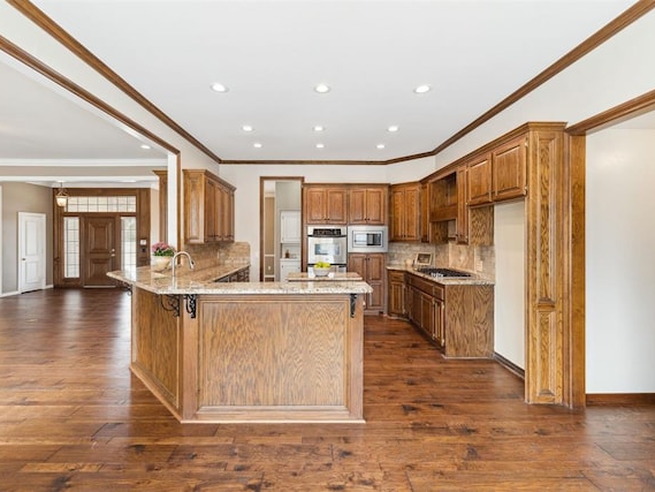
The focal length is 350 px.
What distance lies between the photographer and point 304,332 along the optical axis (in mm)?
2733

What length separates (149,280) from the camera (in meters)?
3.07

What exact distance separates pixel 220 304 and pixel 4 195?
8.98 meters

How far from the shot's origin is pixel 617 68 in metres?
2.50

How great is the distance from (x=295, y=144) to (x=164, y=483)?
4495 millimetres

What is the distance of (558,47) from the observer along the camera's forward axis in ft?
8.83

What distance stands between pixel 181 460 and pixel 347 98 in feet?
11.2

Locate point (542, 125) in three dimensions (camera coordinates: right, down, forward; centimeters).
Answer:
(179, -101, 295)

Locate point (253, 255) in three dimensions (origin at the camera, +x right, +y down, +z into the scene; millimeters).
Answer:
(-1373, 173, 6443)

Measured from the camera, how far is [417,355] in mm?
4228

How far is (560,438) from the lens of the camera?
2.50 metres

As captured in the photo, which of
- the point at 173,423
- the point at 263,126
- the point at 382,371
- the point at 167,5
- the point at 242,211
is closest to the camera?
the point at 167,5

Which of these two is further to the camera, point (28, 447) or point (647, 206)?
point (647, 206)

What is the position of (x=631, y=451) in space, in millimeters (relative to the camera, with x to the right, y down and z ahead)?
(2011, 1359, 2358)

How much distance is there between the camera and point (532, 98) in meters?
3.35

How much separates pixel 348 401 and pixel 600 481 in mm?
1580

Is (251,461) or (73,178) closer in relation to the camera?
(251,461)

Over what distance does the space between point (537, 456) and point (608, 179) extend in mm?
2282

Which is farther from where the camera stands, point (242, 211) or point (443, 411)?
point (242, 211)

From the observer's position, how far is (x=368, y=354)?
4.21 metres

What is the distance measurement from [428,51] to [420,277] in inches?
123

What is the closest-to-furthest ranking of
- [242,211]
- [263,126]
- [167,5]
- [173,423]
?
[167,5] < [173,423] < [263,126] < [242,211]

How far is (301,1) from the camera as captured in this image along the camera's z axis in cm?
214
